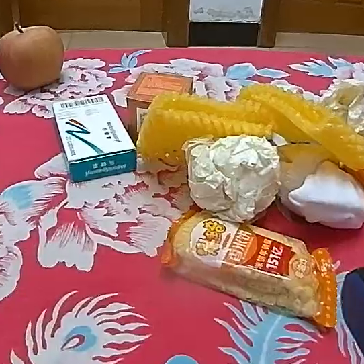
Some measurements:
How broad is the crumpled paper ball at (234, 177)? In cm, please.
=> 5.1 cm.
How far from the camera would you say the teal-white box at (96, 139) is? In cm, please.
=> 29.9 cm.
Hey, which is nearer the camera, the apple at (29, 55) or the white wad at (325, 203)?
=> The white wad.
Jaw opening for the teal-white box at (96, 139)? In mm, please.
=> 50 mm.
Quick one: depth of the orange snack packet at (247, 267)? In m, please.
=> 0.205 m.
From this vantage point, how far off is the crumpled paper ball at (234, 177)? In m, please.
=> 0.221 m.
